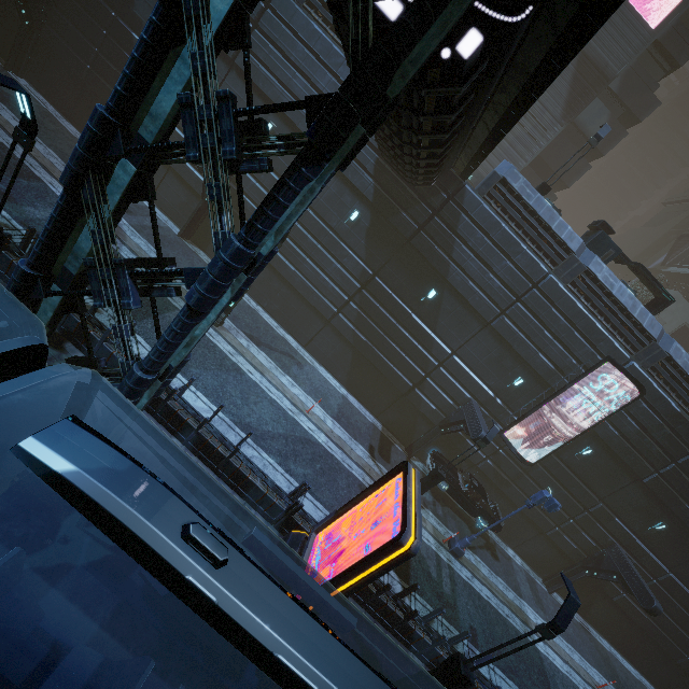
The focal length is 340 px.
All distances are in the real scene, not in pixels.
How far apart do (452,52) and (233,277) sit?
187 inches

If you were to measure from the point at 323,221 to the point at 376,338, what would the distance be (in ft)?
22.6

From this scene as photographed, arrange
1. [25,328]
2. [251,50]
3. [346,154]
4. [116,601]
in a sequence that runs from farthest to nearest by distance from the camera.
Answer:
1. [251,50]
2. [25,328]
3. [346,154]
4. [116,601]

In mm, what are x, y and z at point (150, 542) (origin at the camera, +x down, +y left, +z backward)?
(1716, 1688, -2992)

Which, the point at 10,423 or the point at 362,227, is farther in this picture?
the point at 362,227

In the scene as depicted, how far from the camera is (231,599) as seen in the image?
3.09m

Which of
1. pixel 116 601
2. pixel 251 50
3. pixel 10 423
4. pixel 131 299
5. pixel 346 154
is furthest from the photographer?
pixel 251 50

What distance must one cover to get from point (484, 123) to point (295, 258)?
11117 mm

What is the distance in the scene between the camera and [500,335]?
58.5 feet

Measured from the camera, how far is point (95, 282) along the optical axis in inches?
227

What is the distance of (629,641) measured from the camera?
21781mm

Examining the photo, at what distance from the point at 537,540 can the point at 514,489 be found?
4.10 meters

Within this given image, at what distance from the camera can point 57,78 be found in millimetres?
18484

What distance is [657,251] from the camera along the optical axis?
3988 cm

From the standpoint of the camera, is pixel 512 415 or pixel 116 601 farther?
pixel 512 415

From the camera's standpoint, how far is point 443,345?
1852 cm

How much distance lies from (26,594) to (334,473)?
1151 cm

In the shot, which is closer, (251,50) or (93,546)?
(93,546)

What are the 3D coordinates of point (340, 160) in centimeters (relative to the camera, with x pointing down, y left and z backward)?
(-280, 6, -526)

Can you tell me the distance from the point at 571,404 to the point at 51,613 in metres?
20.9

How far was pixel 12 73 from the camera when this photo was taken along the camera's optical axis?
59.7 ft

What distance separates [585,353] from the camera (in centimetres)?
1727

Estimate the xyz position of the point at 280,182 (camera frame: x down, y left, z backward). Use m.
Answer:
(-2.24, 0.88, -4.75)
